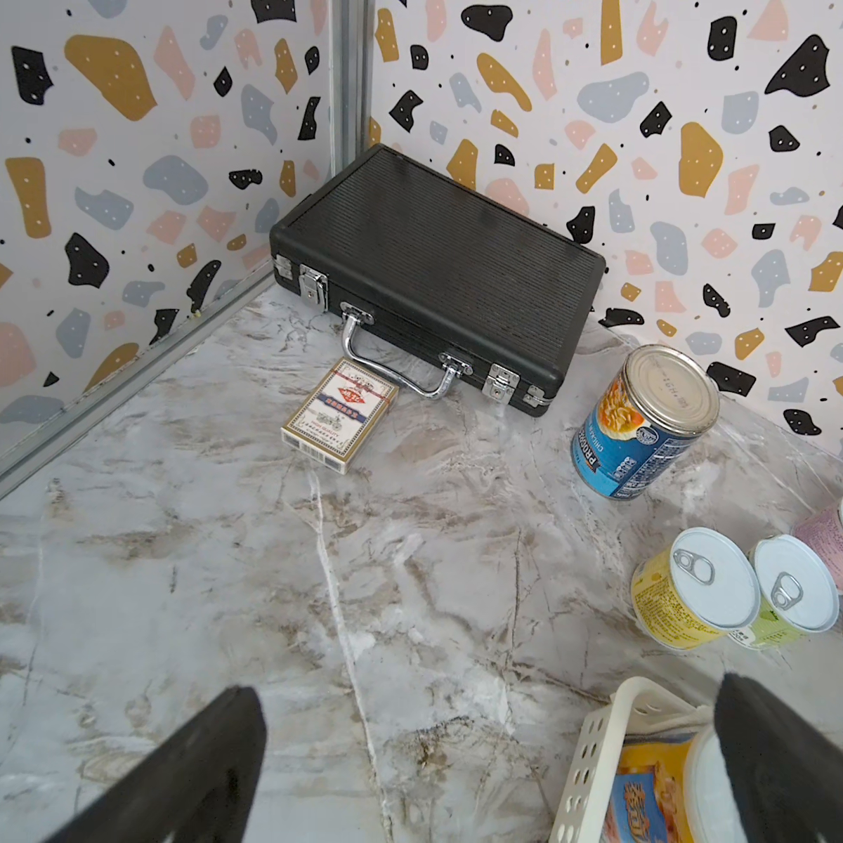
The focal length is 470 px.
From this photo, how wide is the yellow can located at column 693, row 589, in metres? Roughly 0.095 metres
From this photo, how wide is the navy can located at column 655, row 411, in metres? Roughly 0.076 metres
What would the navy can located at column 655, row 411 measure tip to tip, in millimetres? Roughly 136 millimetres
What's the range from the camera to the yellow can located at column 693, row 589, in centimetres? Roughly 34.9 centimetres
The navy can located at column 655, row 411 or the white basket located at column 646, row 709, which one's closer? The white basket
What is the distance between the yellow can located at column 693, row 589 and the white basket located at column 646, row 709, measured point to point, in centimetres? Roughly 9.8 centimetres
